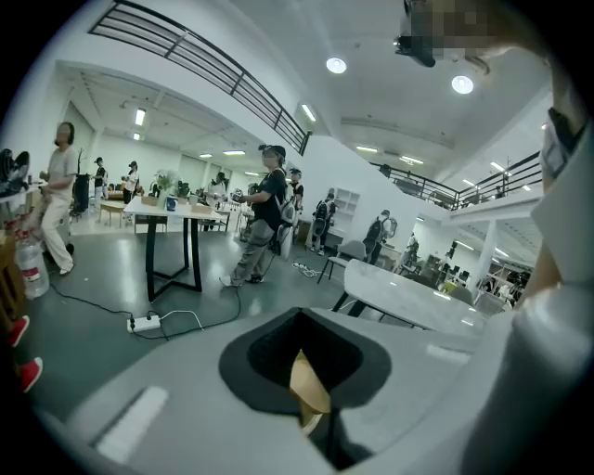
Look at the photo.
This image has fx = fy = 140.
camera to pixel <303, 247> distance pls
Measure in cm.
368.0 centimeters

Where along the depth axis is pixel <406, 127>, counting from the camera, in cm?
384.0 centimeters

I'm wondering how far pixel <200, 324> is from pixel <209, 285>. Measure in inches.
19.7 inches

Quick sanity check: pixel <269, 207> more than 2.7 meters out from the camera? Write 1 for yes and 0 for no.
0

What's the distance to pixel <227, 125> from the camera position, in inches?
93.9 inches

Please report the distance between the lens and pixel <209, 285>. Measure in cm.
124.0 centimeters

